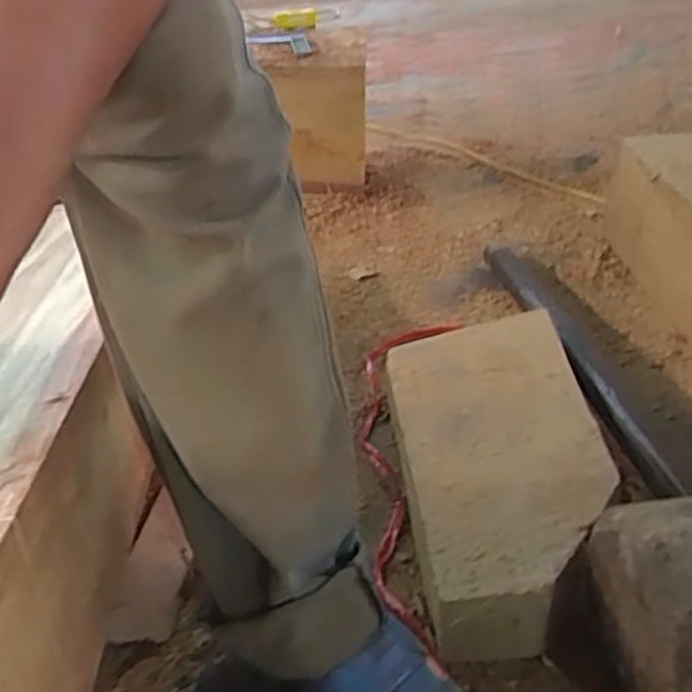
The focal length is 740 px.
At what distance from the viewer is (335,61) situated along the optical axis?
1289 mm

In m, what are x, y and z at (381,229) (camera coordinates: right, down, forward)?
(0.062, -0.200, 1.265)

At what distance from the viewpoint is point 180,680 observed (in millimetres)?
589

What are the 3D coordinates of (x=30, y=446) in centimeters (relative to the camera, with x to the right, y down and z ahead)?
(-19.7, 6.3, 46.0)

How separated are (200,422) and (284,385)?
0.205ft

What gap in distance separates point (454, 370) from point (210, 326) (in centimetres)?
39.9

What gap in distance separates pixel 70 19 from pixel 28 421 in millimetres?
291

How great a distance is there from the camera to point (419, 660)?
0.55m

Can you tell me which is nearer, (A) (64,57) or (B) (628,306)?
(A) (64,57)

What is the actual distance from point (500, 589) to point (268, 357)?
26.1cm

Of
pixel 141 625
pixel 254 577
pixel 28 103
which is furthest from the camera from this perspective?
pixel 141 625

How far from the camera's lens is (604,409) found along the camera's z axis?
2.364 ft

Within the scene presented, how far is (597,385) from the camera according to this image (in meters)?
0.74

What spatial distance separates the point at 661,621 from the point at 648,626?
20 millimetres

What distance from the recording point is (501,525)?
0.59 metres

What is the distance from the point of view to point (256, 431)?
455mm

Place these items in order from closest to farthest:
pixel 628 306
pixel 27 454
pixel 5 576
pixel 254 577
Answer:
1. pixel 5 576
2. pixel 27 454
3. pixel 254 577
4. pixel 628 306

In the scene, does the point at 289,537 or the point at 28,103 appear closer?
the point at 28,103

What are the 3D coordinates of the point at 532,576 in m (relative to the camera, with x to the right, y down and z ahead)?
(0.140, 0.172, 0.550)

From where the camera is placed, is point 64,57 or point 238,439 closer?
point 64,57

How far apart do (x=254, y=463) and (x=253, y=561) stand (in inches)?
4.31

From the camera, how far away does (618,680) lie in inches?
21.00

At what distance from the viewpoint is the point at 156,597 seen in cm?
67.4
